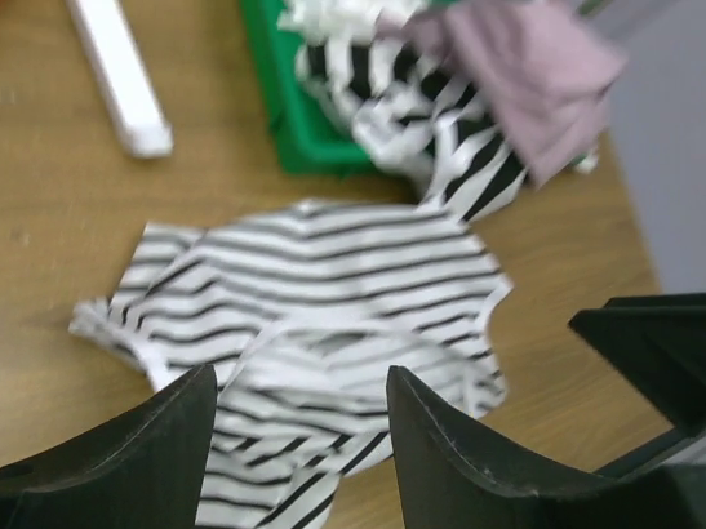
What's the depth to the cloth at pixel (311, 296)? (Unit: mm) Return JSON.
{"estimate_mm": 392}
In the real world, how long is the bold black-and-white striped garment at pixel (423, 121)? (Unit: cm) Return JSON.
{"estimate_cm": 20.3}
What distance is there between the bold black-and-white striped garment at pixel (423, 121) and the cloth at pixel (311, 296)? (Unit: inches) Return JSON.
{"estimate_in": 6.8}
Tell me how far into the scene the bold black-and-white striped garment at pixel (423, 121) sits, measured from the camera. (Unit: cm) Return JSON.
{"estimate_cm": 41.6}
